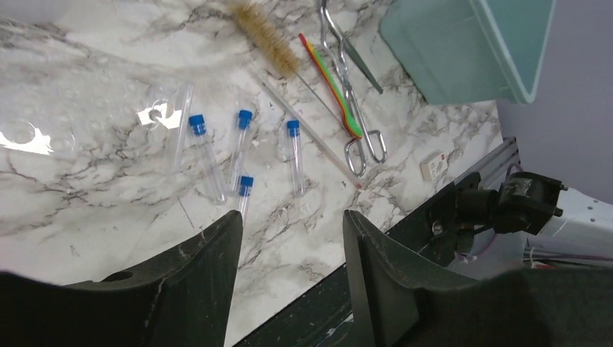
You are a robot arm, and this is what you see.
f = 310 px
<question>How much more distant from the viewpoint is the spot at pixel <66, 178> than the spot at pixel <191, 275>?
A) 6.8 centimetres
B) 14.2 centimetres
C) 29.7 centimetres
D) 3.2 centimetres</question>
<answer>B)</answer>
<question>Which is closer to where the photo was taken from, the spot at pixel <546, 319> or the spot at pixel <288, 59>?
A) the spot at pixel <546, 319>
B) the spot at pixel <288, 59></question>
<answer>A)</answer>
<question>am i right that the spot at pixel <310, 301> is further from camera than the spot at pixel <575, 48>
A) No
B) Yes</question>
<answer>A)</answer>
<question>At what distance from the camera does the spot at pixel <290, 160> appear?
A) 34.6 centimetres
B) 234.2 centimetres
C) 123.8 centimetres
D) 65.4 centimetres</question>
<answer>A)</answer>
<question>Between the spot at pixel <191, 275> and the spot at pixel <546, 319>, how far is it?
A) 7.5 centimetres
B) 5.3 centimetres
C) 10.7 centimetres
D) 3.7 centimetres</question>
<answer>A)</answer>
